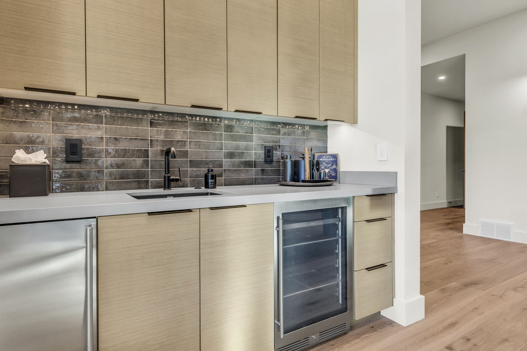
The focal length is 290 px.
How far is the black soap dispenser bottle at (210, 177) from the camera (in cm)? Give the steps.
Endpoints: (210, 165), (210, 188)
Physical span ≈ 16.2 cm
Span in pixels = 188 − 165 = 23 px
Depth = focal length × physical span ÷ span in pixels = 290 × 16.2 ÷ 23 = 204.3 cm
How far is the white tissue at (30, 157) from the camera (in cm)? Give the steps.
Endpoints: (11, 160), (48, 160)
Physical span ≈ 19.0 cm
Span in pixels = 48 − 11 = 37 px
Depth = focal length × physical span ÷ span in pixels = 290 × 19.0 ÷ 37 = 148.9 cm
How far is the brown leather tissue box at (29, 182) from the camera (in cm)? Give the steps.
Endpoints: (9, 180), (50, 180)
Physical span ≈ 21.1 cm
Span in pixels = 50 − 9 = 41 px
Depth = focal length × physical span ÷ span in pixels = 290 × 21.1 ÷ 41 = 149.2 cm
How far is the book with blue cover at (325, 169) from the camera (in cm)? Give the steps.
Endpoints: (326, 153), (326, 179)
Physical span ≈ 23.6 cm
Span in pixels = 179 − 153 = 26 px
Depth = focal length × physical span ÷ span in pixels = 290 × 23.6 ÷ 26 = 263.2 cm
